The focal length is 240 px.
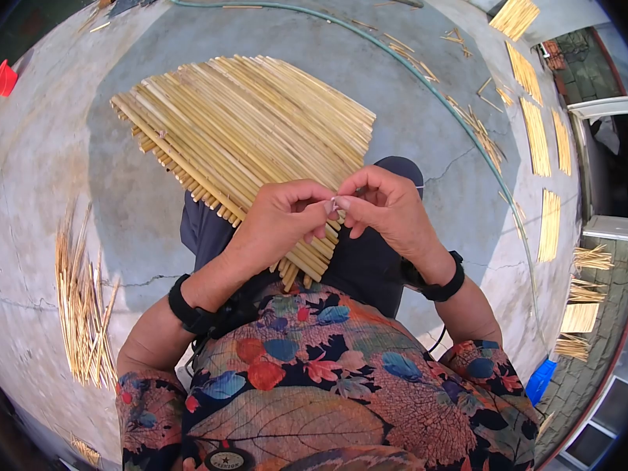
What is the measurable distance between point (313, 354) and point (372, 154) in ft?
2.458

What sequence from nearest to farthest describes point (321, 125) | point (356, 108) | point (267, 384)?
point (267, 384)
point (321, 125)
point (356, 108)

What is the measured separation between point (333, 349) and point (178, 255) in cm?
68.8

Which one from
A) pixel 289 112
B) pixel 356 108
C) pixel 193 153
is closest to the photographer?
pixel 193 153

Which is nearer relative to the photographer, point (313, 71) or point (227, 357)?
point (227, 357)

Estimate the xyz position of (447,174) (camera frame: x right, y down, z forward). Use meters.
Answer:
(0.557, -0.252, 0.871)

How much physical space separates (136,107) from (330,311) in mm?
365

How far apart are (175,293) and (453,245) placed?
3.357 ft

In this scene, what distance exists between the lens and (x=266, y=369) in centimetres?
19.4

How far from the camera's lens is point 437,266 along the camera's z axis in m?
0.229

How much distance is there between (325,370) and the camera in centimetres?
19.9

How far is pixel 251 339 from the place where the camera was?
228 millimetres

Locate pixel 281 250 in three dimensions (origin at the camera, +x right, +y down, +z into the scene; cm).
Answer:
(-2.9, 1.3, 21.3)

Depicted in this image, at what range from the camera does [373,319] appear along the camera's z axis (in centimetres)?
27.7

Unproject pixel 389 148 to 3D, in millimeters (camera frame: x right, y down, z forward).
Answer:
(276, -316, 816)

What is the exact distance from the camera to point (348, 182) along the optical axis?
24.0cm

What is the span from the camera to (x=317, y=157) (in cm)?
45.1

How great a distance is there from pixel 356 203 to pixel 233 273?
135 millimetres

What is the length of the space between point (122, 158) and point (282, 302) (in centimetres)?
81.7

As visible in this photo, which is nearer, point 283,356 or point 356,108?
point 283,356

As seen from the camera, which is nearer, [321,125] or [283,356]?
[283,356]

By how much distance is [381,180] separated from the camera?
224mm

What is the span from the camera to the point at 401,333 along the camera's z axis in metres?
0.249
